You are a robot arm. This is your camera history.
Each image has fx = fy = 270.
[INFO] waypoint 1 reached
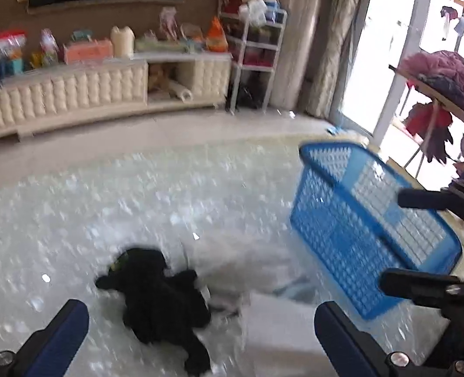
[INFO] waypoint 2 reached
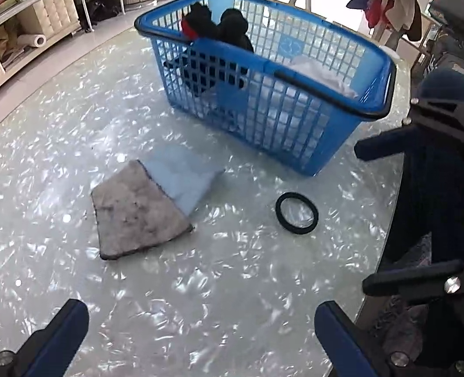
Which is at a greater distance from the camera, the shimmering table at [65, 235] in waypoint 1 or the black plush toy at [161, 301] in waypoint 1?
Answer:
shimmering table
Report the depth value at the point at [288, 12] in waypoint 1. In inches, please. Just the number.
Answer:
64.3
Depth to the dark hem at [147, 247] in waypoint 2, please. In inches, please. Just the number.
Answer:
9.2
